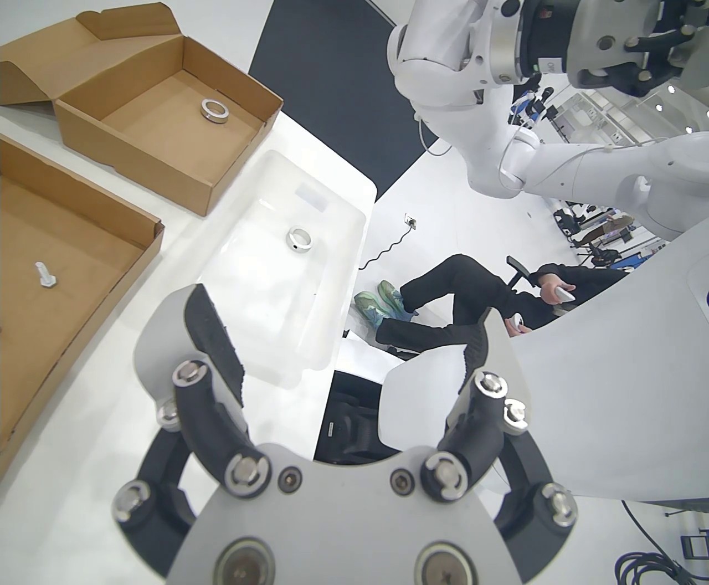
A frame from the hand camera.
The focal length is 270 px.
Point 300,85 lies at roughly 99.9 cm from the camera.
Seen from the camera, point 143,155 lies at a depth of 32.8 cm.
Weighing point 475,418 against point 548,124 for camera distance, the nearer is point 475,418.
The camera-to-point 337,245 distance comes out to 52.6 cm.
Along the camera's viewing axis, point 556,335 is 33.2 cm out.
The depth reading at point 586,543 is 169.6 cm.
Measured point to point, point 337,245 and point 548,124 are 773.4 cm apart.
